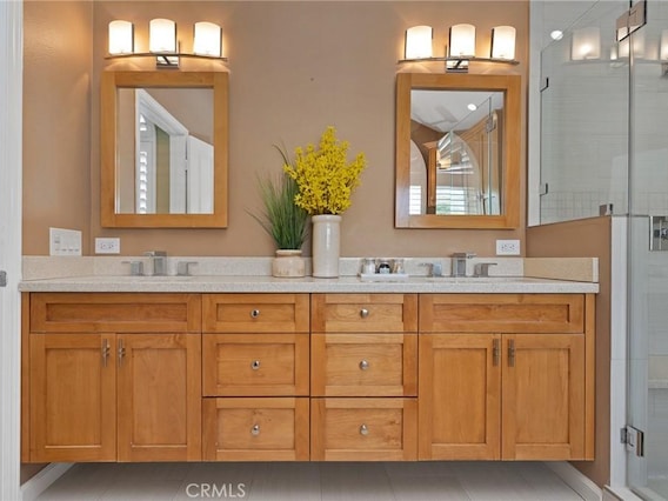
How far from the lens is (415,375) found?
171 cm

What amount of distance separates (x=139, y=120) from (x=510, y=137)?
193 cm

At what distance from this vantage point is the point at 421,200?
7.43 ft

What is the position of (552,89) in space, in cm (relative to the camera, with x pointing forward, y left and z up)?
(222, -109, 81)

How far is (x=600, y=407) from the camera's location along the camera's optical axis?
5.65ft

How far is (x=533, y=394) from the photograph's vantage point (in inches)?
68.2

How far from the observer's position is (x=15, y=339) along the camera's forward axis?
1590 mm

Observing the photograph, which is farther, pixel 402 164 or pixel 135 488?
pixel 402 164

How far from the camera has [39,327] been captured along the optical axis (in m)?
1.63

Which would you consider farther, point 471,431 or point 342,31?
point 342,31

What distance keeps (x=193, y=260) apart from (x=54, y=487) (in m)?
1.13

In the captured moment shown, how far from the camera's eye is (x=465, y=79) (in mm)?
2270

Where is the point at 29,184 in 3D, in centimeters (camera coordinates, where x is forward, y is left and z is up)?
(168, 121, 27)

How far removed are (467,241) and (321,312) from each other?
3.30 ft

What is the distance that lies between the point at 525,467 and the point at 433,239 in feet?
3.79

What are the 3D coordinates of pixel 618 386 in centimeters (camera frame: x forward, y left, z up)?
(169, -108, -52)

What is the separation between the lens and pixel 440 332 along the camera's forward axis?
1.72 m

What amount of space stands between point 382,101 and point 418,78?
0.69 ft

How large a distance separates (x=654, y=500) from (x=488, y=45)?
2.14 metres

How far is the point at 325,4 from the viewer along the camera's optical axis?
2.27 metres
